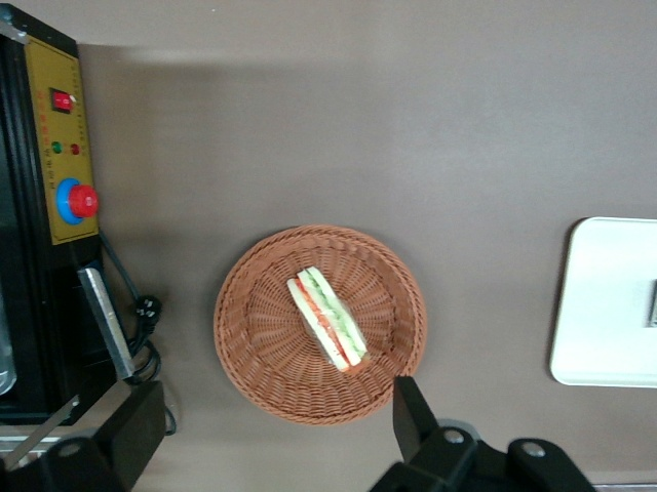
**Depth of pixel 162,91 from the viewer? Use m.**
0.542 m

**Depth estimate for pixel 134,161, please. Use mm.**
559 mm

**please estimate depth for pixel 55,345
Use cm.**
46.7 cm

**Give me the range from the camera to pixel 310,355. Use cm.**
60.7 cm

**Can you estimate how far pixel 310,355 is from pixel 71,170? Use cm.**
41.1 cm

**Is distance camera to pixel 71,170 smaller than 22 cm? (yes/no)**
No

